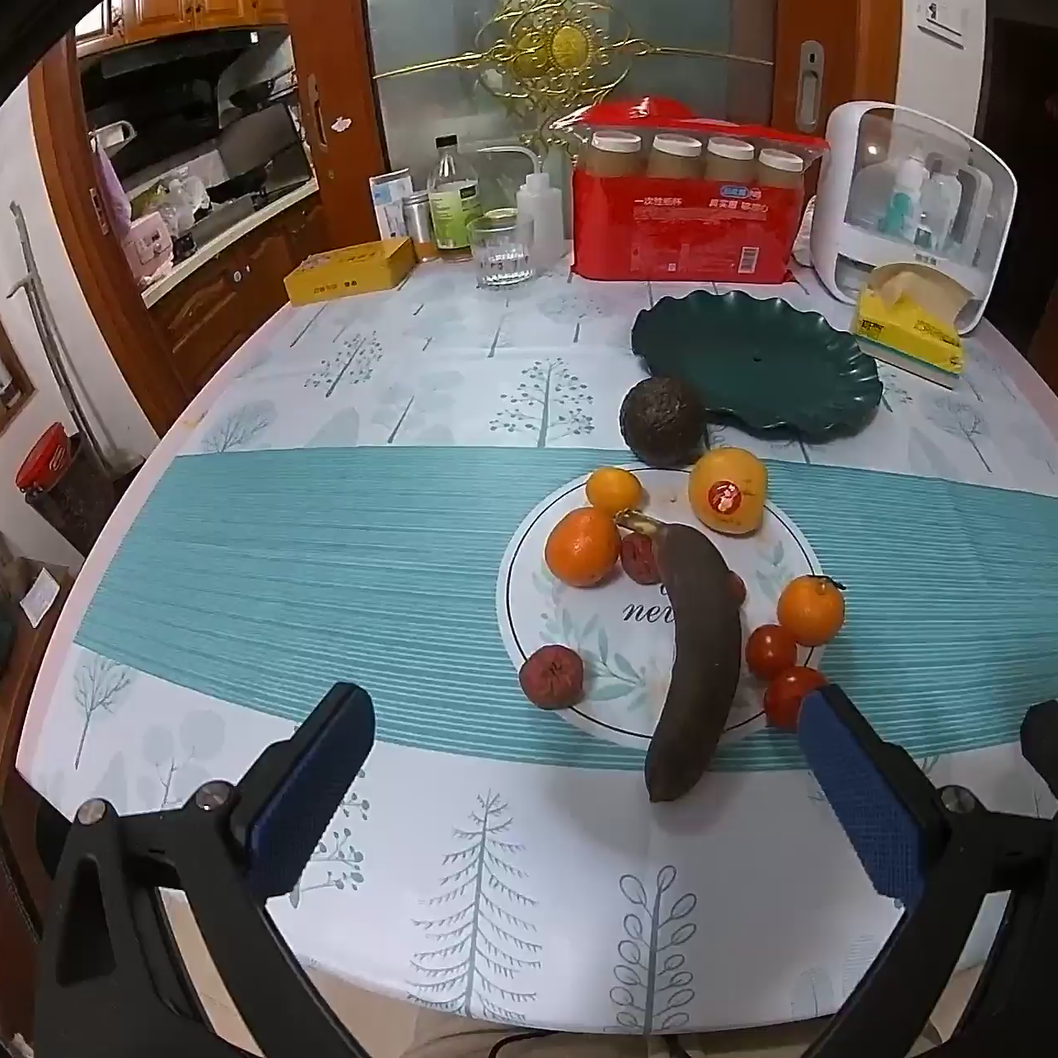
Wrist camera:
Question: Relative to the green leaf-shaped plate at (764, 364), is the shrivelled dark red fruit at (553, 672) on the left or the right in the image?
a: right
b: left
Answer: b

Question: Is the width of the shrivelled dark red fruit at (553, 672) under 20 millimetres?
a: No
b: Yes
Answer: a

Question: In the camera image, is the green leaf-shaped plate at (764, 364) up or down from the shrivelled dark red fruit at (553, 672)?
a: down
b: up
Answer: b

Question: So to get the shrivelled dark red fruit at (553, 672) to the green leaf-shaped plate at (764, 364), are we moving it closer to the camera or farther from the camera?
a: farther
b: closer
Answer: a

